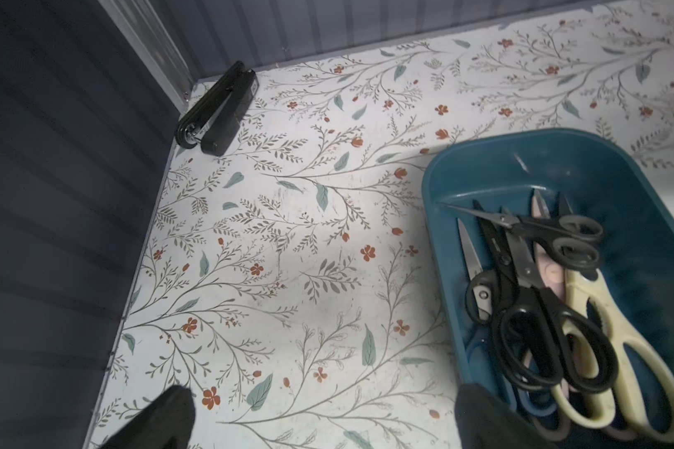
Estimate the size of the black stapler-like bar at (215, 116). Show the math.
Real size ≈ 14.1 cm
Edges: (195, 146), (248, 69)
Apparent size = √((248 − 195)² + (146 − 69)²) = 93 px
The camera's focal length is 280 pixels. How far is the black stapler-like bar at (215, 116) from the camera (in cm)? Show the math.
Depth = focal length × real size / apparent size = 280 × 14.1 / 93 = 42.5 cm
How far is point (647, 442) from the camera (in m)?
0.190
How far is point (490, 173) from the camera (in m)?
0.285
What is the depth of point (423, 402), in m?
0.239
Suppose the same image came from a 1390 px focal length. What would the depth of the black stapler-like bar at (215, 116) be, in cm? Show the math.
Depth = focal length × real size / apparent size = 1390 × 14.1 / 93 = 210.7 cm
